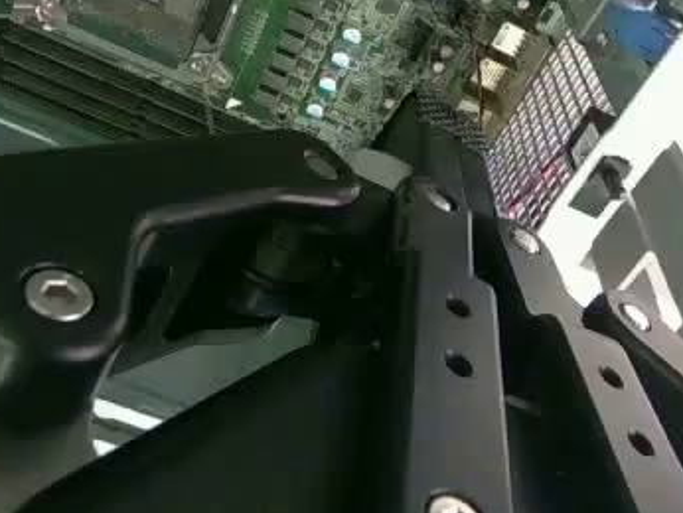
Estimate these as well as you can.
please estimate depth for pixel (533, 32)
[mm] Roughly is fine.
322 millimetres
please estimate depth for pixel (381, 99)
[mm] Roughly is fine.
364 millimetres
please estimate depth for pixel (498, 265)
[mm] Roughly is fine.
121 millimetres
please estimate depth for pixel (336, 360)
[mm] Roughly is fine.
92 millimetres
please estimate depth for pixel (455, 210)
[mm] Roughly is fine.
123 millimetres
